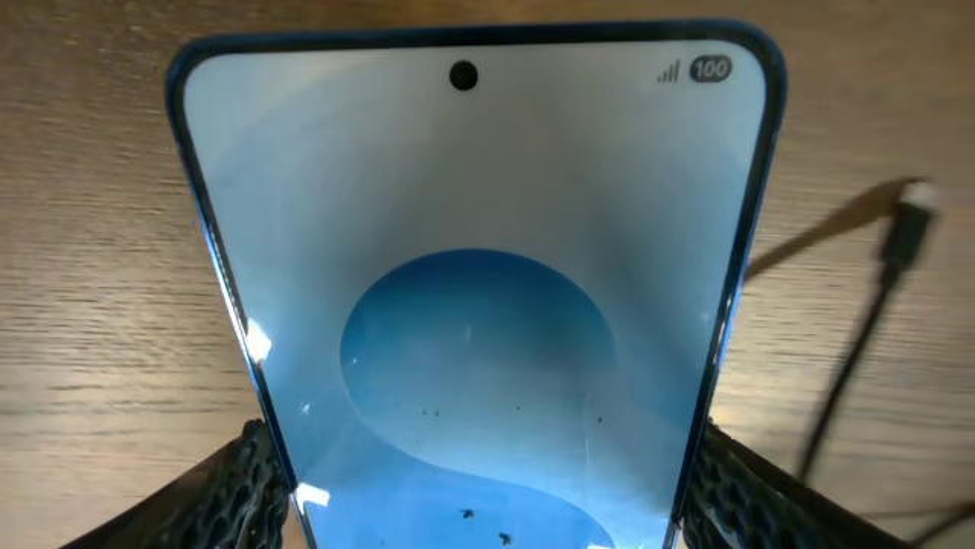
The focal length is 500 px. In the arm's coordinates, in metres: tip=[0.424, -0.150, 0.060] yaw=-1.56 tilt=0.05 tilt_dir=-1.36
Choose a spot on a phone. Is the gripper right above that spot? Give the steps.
Phone: pixel (473, 305)
Spot straight below the gripper: (483, 450)
Offset right in the image ≈ -0.002 m
Offset up in the image ≈ 0.036 m
Image right, in the arm's axes = (cos(yaw), sin(yaw)) = (cos(-1.56), sin(-1.56)) = (0.011, -1.000)
Image up, in the arm's axes = (-sin(yaw), cos(yaw)) = (1.000, 0.011)
Move = offset right × image right + offset up × image up = -0.002 × (0.011, -1.000) + 0.036 × (1.000, 0.011) = (0.036, 0.002) m
New position = tip + move = (0.424, -0.150) + (0.036, 0.002) = (0.460, -0.148) m
Distance to move = √(0.036² + 0.002²) = 0.036 m
Lined up (within 0.02 m)? 0.036 ≥ 0.02, so no
